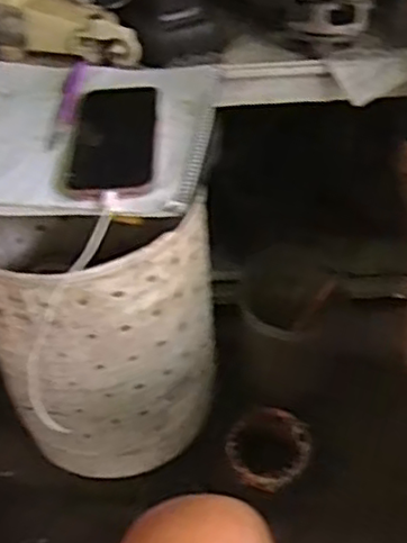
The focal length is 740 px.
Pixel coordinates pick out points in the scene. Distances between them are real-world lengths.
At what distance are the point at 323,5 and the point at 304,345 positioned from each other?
1.392ft

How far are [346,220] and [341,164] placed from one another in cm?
8.4

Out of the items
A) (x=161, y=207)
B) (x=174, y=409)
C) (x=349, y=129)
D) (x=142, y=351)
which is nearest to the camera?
(x=161, y=207)

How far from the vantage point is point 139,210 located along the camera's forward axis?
0.64 metres

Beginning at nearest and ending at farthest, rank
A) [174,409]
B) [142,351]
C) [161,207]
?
[161,207]
[142,351]
[174,409]

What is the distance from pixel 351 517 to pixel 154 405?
272mm

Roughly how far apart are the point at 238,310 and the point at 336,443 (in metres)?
0.21

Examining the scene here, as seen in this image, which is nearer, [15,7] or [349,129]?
[15,7]

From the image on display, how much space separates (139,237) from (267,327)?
1.028ft

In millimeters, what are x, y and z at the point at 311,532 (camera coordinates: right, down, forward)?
(124, 296, 870)

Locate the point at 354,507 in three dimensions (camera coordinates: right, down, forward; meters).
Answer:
(0.178, 0.276, 0.892)

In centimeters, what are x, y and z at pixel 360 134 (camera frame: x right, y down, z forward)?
(23.1, -20.1, 106.8)

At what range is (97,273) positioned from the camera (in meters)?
0.66

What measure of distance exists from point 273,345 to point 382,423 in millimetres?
174

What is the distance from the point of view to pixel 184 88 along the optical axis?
2.420 feet

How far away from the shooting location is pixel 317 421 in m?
0.96

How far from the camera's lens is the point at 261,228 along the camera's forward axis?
1.12 m

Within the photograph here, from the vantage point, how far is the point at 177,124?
71.1 centimetres

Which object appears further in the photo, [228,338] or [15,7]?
[228,338]

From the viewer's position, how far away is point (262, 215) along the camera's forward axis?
1.11 meters

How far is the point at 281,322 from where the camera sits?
0.94 meters

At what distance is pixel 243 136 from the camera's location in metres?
1.09
